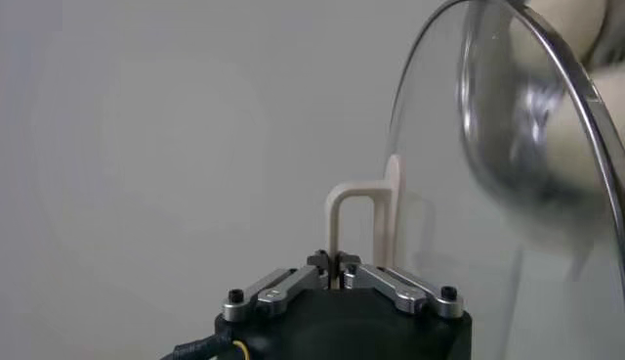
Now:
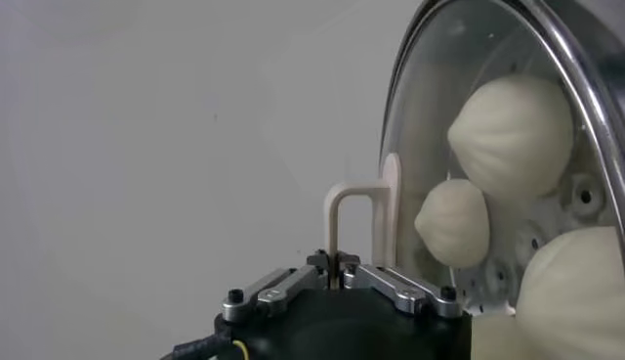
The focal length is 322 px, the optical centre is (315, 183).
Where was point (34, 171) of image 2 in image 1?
[103, 35]
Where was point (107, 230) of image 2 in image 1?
[167, 100]
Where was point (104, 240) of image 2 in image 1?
[164, 110]
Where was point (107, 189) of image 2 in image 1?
[171, 58]
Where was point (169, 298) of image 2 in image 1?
[220, 175]
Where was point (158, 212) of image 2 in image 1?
[217, 86]
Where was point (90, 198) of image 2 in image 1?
[153, 66]
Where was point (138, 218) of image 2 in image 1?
[197, 91]
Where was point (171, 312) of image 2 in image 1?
[220, 189]
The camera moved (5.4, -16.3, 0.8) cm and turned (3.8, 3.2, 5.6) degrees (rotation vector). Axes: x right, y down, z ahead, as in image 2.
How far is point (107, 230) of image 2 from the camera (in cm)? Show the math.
Match in image 1: (167, 100)
Lens distortion: small
Without the rotation = (167, 100) rotated by (-3.8, -3.2, -5.6) degrees = (140, 136)
Disparity in y = 136 − 230 = -94 px
Pixels from centre = 136 − 183 = -47 px
Depth = (focal length × move down − pixels from centre × move ahead) ÷ disparity = (322 × (-16.3) − (-47) × 0.8) ÷ (-94) = (-5248.6 − (-37.6)) ÷ (-94) = -5211 ÷ (-94) = 55.4 cm
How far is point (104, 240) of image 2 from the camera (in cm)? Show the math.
Match in image 1: (164, 110)
Lens distortion: small
Without the rotation = (164, 110) rotated by (-3.8, -3.2, -5.6) degrees = (138, 146)
Disparity in y = 146 − 240 = -94 px
Pixels from centre = 146 − 183 = -37 px
Depth = (focal length × move down − pixels from centre × move ahead) ÷ disparity = (322 × (-16.3) − (-37) × 0.8) ÷ (-94) = (-5248.6 − (-29.6)) ÷ (-94) = -5219 ÷ (-94) = 55.5 cm
